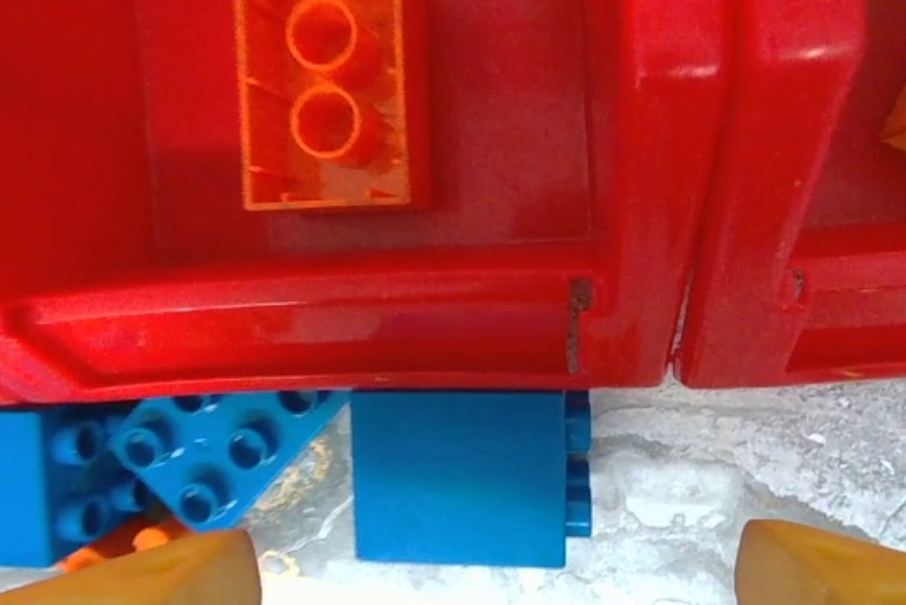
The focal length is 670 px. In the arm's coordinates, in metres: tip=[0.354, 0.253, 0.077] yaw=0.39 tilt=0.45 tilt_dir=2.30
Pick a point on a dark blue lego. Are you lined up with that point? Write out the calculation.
Dark blue lego: at (471, 477)
Spot straight below the gripper: (518, 505)
Error right in the picture ≈ -0.009 m
Error up in the picture ≈ 0.005 m
Picture right, in the arm's axes = (cos(yaw), sin(yaw)) = (cos(0.39), sin(0.39)) = (0.925, 0.380)
Picture up, in the arm's axes = (-sin(yaw), cos(yaw)) = (-0.380, 0.925)
Move = error right × picture right + error up × picture up = -0.009 × (0.925, 0.380) + 0.005 × (-0.380, 0.925) = (-0.010, 0.001) m
New position = tip + move = (0.354, 0.253) + (-0.010, 0.001) = (0.344, 0.254) m
Length of the move = √((-0.010)² + 0.001²) = 0.010 m
Lined up (within 0.02 m)? 0.010 < 0.02, so yes
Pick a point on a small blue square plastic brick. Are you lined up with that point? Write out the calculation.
Small blue square plastic brick: at (208, 451)
Spot straight below the gripper: (518, 505)
Error right in the picture ≈ -0.066 m
Error up in the picture ≈ 0.005 m
Picture right, in the arm's axes = (cos(yaw), sin(yaw)) = (cos(0.39), sin(0.39)) = (0.925, 0.380)
Picture up, in the arm's axes = (-sin(yaw), cos(yaw)) = (-0.380, 0.925)
Move = error right × picture right + error up × picture up = -0.066 × (0.925, 0.380) + 0.005 × (-0.380, 0.925) = (-0.063, -0.020) m
New position = tip + move = (0.354, 0.253) + (-0.063, -0.020) = (0.291, 0.233) m
Length of the move = √((-0.063)² + (-0.020)²) = 0.066 m
Lined up (within 0.02 m)? 0.066 ≥ 0.02, so no
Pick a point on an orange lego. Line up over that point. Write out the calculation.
Orange lego: at (329, 9)
Spot straight below the gripper: (518, 505)
Error right in the picture ≈ -0.034 m
Error up in the picture ≈ 0.091 m
Picture right, in the arm's axes = (cos(yaw), sin(yaw)) = (cos(0.39), sin(0.39)) = (0.925, 0.380)
Picture up, in the arm's axes = (-sin(yaw), cos(yaw)) = (-0.380, 0.925)
Move = error right × picture right + error up × picture up = -0.034 × (0.925, 0.380) + 0.091 × (-0.380, 0.925) = (-0.066, 0.071) m
New position = tip + move = (0.354, 0.253) + (-0.066, 0.071) = (0.288, 0.324) m
Length of the move = √((-0.066)² + 0.071²) = 0.097 m
Lined up already (within 0.02 m)? 0.097 ≥ 0.02, so no
